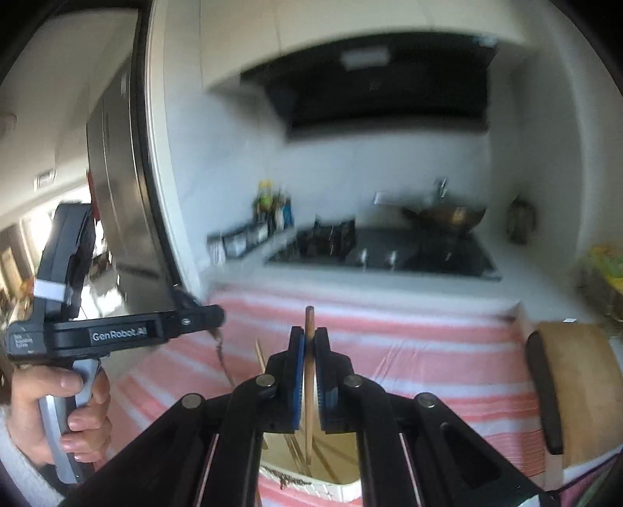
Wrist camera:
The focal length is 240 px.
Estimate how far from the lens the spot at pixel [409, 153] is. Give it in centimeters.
It's about 87.6cm away.
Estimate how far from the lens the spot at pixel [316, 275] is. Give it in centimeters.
It's about 68.0cm away.
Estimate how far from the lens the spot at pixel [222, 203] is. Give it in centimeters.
It's about 93.8cm away.
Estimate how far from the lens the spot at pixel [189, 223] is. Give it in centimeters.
It's about 79.5cm away.
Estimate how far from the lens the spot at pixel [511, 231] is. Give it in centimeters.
It's about 71.3cm away.
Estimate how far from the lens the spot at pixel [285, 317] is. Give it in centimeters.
It's about 60.7cm away.
